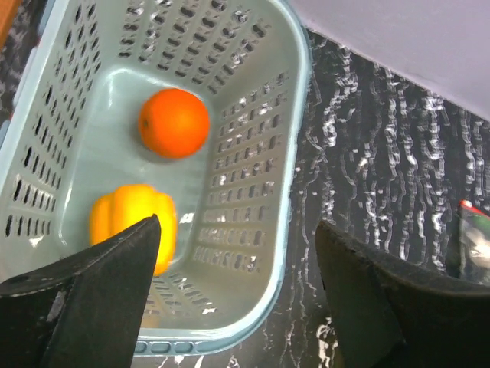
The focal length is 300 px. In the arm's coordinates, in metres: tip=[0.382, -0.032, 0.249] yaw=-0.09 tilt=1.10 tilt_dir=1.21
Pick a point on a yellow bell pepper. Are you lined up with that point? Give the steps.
Yellow bell pepper: at (121, 208)
Spot straight below the gripper: (145, 229)
Gap right in the picture ≈ -0.039 m
Gap up in the picture ≈ 0.017 m
Picture right, in the arm's axes = (cos(yaw), sin(yaw)) = (cos(-0.09), sin(-0.09)) = (0.996, -0.090)
Picture up, in the arm's axes = (-sin(yaw), cos(yaw)) = (0.090, 0.996)
Move = gap right × picture right + gap up × picture up = -0.039 × (0.996, -0.090) + 0.017 × (0.090, 0.996) = (-0.037, 0.020) m
New position = tip + move = (0.382, -0.032) + (-0.037, 0.020) = (0.345, -0.012) m
Length of the move = √((-0.037)² + 0.020²) = 0.042 m
Lined up (within 0.02 m)? 0.042 ≥ 0.02, so no
